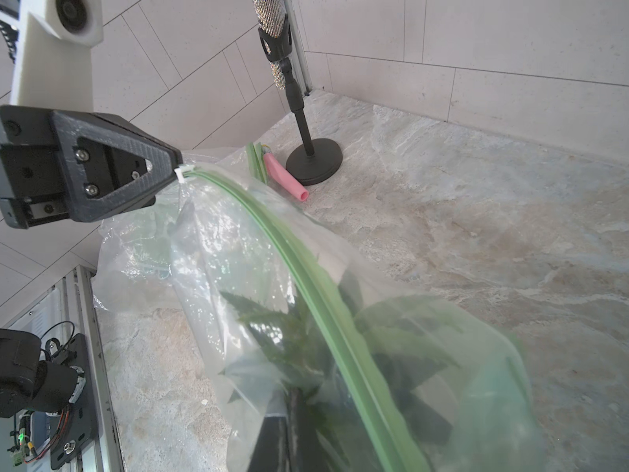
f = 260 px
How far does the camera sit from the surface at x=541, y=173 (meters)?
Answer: 0.407 m.
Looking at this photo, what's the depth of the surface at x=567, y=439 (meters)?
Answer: It's roughly 0.247 m from the lens.
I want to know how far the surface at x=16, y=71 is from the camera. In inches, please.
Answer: Depth: 5.8 in.
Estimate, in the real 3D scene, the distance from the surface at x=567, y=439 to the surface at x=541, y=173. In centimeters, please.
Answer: About 30.4 cm apart.
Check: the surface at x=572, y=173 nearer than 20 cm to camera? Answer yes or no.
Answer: No.
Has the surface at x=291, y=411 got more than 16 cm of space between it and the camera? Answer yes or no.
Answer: No.
